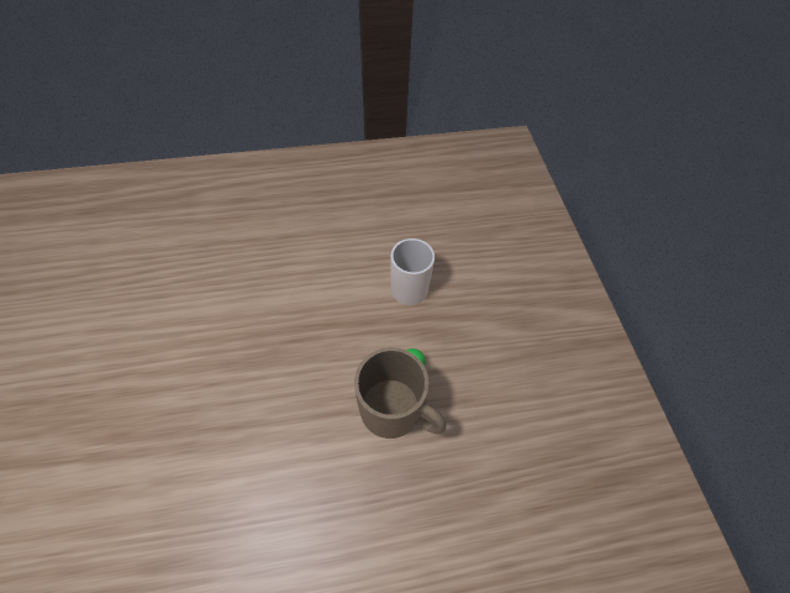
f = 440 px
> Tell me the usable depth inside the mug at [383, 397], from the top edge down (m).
0.08
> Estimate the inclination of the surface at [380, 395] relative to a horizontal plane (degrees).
0
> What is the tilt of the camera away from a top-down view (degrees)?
31
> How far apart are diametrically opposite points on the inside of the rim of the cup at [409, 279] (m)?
0.05
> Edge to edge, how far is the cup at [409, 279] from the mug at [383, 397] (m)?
0.10
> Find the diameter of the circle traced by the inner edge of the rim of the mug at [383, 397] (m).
0.06
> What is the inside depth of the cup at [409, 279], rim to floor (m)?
0.07
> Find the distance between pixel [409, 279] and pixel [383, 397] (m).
0.14
